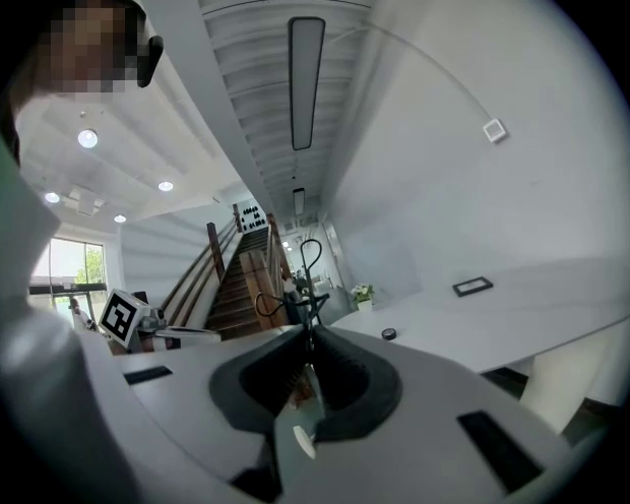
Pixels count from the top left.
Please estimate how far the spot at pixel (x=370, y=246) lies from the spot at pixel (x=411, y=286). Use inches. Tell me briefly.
From the spot at pixel (x=370, y=246) to the spot at pixel (x=411, y=286) it is 30.4 in.

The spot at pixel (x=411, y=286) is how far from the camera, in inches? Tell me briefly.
The estimated depth of the spot at pixel (x=411, y=286) from the camera is 53.3 in.

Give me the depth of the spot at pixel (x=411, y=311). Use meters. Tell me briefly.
Measured from the camera, the spot at pixel (x=411, y=311) is 0.566 m away.

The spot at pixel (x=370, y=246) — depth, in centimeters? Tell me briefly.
In this image, the depth of the spot at pixel (x=370, y=246) is roughly 197.4 cm.

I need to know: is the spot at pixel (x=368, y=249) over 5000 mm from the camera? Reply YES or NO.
NO.

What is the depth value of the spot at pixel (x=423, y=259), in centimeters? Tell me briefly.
The spot at pixel (x=423, y=259) appears at a camera distance of 110.5 cm.

